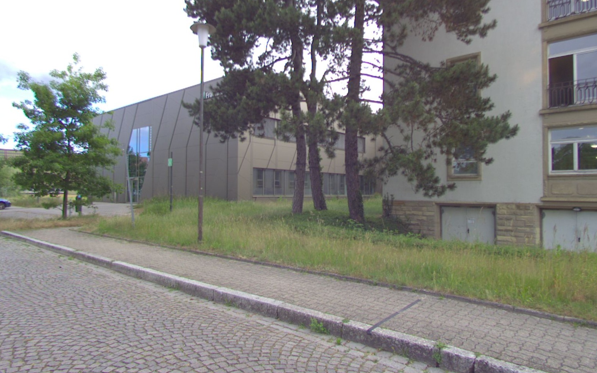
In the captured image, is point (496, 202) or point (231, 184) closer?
point (496, 202)

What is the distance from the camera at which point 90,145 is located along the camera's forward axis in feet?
57.0

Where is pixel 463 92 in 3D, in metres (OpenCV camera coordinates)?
(5.64, -3.15, 13.26)

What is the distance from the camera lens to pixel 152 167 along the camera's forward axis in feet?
119

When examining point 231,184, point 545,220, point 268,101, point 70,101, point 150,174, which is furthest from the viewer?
point 150,174

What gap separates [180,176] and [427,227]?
21.8 metres

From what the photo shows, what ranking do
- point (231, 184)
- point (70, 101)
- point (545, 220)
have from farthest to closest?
1. point (231, 184)
2. point (70, 101)
3. point (545, 220)

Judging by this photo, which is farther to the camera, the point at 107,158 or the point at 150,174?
the point at 150,174

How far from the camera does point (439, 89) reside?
12.7 metres

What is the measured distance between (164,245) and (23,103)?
1369 cm

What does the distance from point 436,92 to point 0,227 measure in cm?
1778

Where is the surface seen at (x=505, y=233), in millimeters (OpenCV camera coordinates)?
(8911, 1972, 16777)

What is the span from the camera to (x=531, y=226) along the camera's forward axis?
1614 cm

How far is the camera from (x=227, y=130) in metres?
14.9

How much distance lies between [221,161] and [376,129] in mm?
20091

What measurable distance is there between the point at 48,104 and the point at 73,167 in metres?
2.96

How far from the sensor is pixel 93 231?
13.1 metres

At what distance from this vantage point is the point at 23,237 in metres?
12.6

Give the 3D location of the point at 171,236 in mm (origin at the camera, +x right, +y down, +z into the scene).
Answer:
(-3529, 1338, 10720)

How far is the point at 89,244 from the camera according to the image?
1091 centimetres

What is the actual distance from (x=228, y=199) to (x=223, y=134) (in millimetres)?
13687

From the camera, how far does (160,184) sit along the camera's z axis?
35.2 meters

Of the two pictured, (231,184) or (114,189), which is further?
(231,184)
